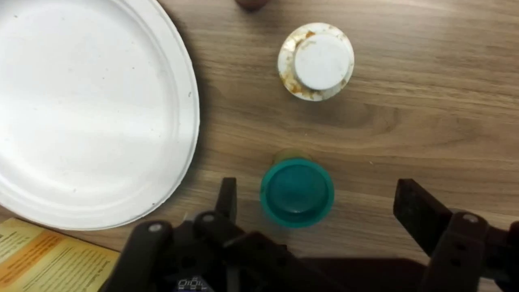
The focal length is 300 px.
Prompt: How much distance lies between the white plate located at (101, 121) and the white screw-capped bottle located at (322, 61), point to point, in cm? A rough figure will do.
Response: 20 cm

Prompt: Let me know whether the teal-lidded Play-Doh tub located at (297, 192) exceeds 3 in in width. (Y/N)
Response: N

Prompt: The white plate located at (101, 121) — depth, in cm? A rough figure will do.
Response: 25 cm

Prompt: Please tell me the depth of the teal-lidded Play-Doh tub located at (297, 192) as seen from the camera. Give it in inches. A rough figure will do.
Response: 8 in

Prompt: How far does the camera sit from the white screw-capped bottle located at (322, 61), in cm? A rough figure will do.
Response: 14 cm

